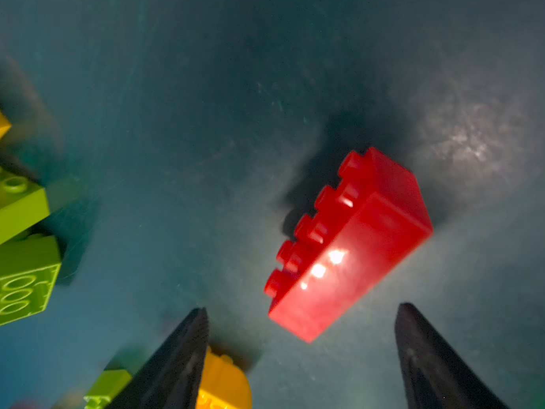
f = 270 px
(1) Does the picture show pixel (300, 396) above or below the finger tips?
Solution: In the picture, pixel (300, 396) is below the finger tips.
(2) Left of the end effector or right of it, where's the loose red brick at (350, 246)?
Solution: Right, that's it.
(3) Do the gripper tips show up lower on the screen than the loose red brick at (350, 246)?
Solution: Yes.
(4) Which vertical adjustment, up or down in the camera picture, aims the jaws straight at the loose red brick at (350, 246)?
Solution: Nudge it up.
